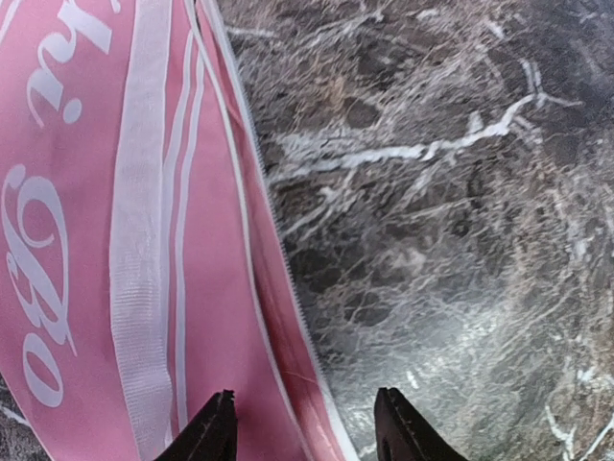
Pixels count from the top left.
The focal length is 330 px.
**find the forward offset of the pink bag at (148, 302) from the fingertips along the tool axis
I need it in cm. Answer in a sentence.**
Along the gripper's pointing direction, the pink bag lies ahead of the fingertips by 2.9 centimeters.

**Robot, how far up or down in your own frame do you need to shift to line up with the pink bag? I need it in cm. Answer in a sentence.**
Relative to where the jaws point in the wrist view, the pink bag is 1.8 centimeters up.

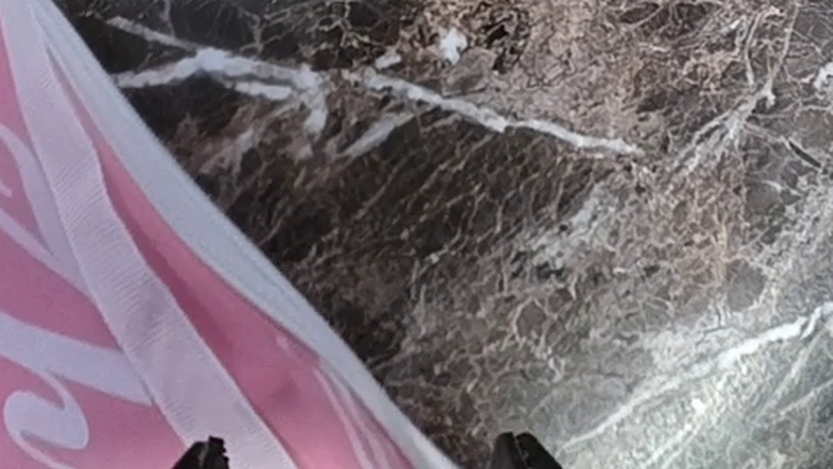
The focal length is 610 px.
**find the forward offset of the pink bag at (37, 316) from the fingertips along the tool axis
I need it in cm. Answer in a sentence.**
Along the gripper's pointing direction, the pink bag lies ahead of the fingertips by 4.8 centimeters.

